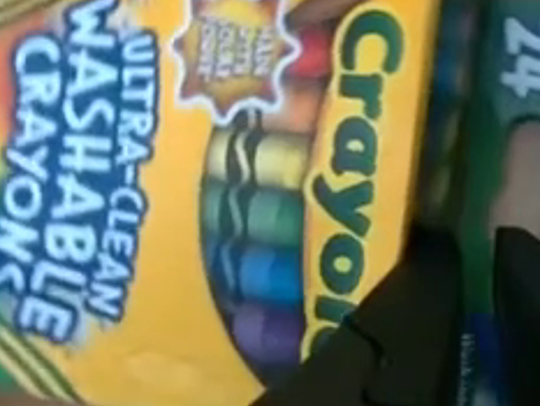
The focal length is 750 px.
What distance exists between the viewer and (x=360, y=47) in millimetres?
100

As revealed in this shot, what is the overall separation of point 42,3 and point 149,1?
0.80 inches

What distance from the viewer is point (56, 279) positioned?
0.124m

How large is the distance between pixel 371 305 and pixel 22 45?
0.078 metres

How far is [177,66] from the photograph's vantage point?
11.3cm

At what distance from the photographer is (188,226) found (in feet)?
0.369

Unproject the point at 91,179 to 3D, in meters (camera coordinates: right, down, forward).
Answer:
(-0.026, -0.004, 0.121)

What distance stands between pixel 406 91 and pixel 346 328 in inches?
1.41

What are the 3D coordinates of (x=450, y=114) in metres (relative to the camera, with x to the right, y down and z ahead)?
(0.026, -0.013, 0.106)

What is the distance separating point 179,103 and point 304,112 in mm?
20

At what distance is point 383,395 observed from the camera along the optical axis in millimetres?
62

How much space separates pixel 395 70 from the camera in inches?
3.84

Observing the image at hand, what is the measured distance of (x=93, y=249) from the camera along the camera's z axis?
120 mm

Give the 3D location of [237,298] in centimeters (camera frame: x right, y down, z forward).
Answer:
(-0.4, 1.3, 10.9)

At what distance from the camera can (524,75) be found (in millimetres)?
110

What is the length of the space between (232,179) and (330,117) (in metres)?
0.017

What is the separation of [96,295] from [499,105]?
0.067m

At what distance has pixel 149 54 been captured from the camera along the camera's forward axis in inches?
4.55
